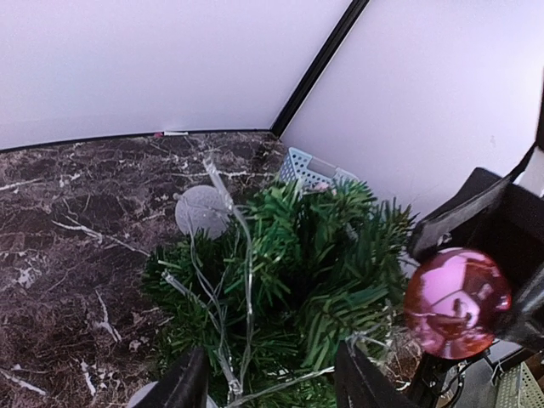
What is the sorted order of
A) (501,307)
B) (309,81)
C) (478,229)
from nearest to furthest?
(501,307) → (478,229) → (309,81)

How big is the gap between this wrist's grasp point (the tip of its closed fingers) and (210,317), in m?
0.061

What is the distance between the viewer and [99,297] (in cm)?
30.5

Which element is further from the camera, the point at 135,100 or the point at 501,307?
the point at 135,100

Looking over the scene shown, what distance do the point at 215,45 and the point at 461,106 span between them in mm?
585

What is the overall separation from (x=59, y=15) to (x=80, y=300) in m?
0.405

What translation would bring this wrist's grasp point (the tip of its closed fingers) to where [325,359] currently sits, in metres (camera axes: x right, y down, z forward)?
(0.024, 0.012, 0.019)

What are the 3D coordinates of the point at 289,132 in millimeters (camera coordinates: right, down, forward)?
(79, -234, 920)

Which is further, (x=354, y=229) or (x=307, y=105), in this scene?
(x=307, y=105)

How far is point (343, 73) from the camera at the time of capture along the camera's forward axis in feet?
2.478

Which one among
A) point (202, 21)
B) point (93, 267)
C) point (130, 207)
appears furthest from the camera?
point (202, 21)

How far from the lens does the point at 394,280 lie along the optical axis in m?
0.127

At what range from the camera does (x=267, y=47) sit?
0.636 m

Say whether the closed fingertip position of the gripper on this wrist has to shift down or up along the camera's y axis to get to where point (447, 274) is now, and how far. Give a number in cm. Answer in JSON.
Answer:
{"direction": "up", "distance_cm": 2.7}

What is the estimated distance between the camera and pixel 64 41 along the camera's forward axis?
331mm

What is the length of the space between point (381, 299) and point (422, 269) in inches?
1.01

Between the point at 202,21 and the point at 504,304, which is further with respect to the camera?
the point at 202,21

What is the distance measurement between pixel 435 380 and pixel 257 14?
2.787 feet

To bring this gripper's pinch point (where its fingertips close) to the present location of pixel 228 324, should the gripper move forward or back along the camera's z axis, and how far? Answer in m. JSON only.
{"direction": "forward", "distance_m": 0.048}

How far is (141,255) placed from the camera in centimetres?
37.8

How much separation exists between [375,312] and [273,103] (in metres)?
0.792

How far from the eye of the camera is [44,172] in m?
0.374

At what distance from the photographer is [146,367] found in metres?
0.277

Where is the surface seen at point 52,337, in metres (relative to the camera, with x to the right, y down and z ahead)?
(-0.235, 0.147, 0.239)

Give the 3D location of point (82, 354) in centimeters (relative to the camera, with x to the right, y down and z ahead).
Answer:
(-20.0, 16.3, 24.7)

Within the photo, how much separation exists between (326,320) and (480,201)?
0.307 feet

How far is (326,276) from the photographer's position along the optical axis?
0.512 feet
